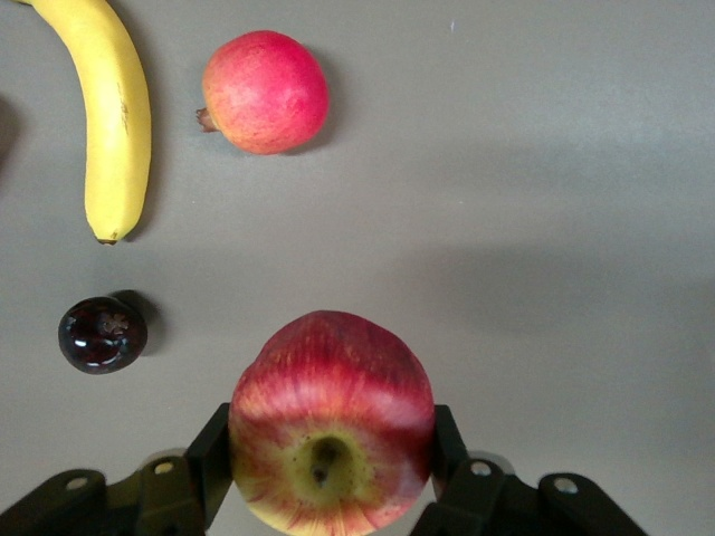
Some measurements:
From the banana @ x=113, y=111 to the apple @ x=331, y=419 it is 276mm.
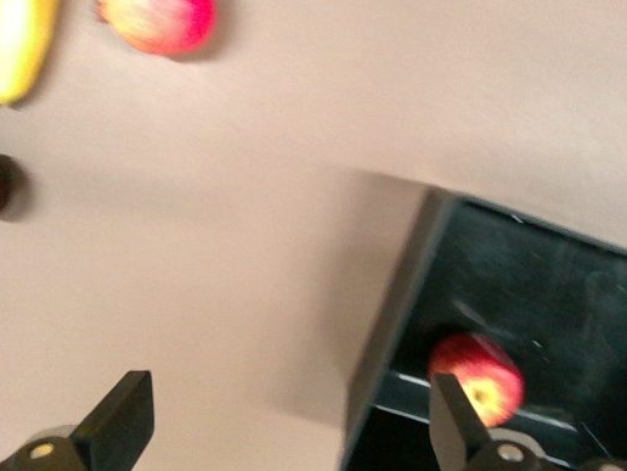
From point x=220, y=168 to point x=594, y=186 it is 325mm.
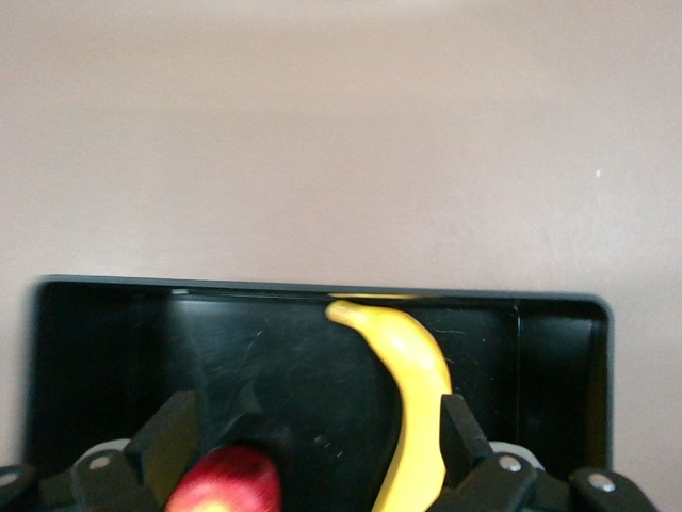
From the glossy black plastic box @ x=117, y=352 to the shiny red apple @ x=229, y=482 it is 125mm.
